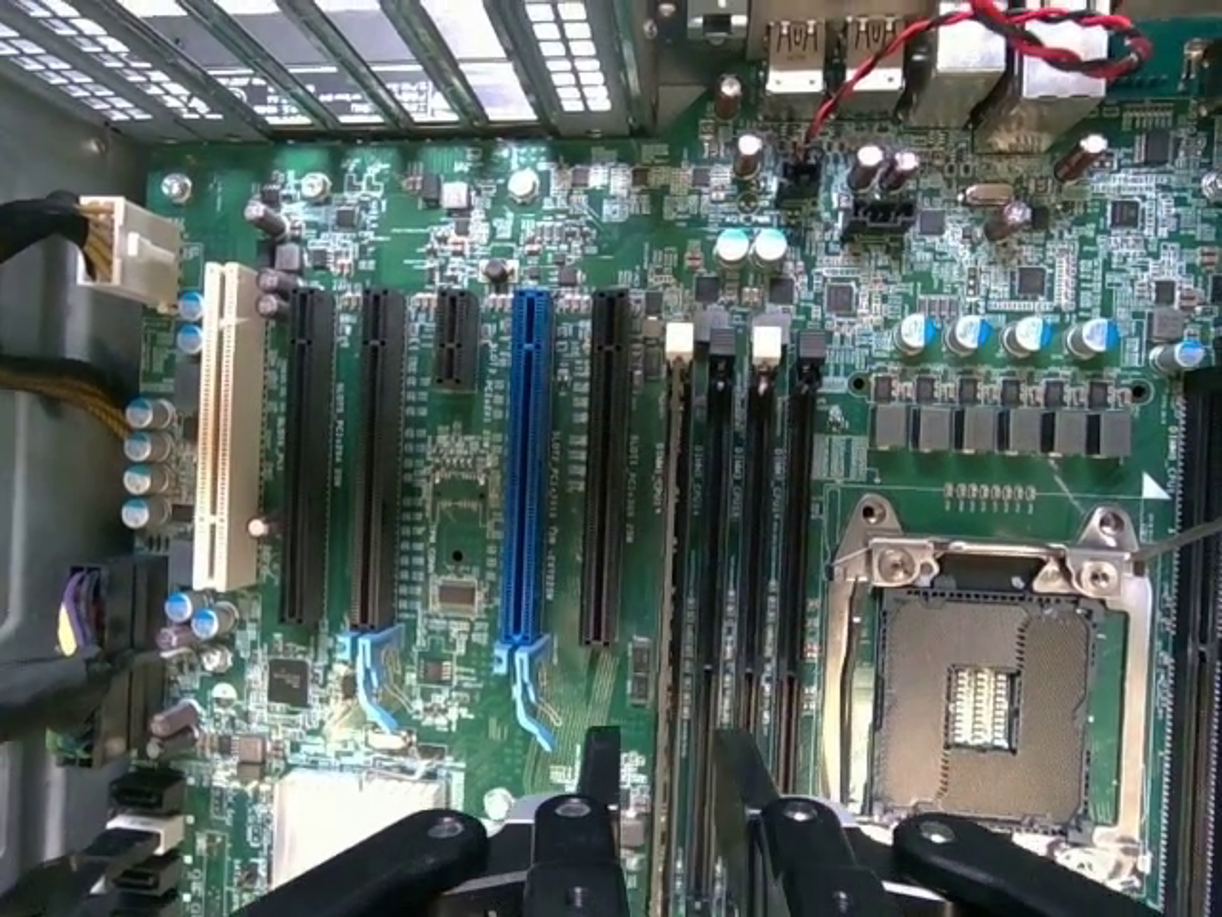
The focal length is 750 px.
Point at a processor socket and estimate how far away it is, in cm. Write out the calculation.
Location: (993, 669)
Edge pixels: (828, 661), (1150, 677)
Span in pixels = √((1150 − 828)² + (677 − 661)²) = 322 px
Physical span ≈ 7.7 cm
Distance = focal length × physical span / span in pixels = 750 × 7.7 / 322 = 17.9 cm
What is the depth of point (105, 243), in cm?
18.3
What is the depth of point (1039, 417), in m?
0.180
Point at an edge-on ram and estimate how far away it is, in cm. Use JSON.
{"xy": [674, 575], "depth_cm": 19.3}
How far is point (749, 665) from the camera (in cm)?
19.0
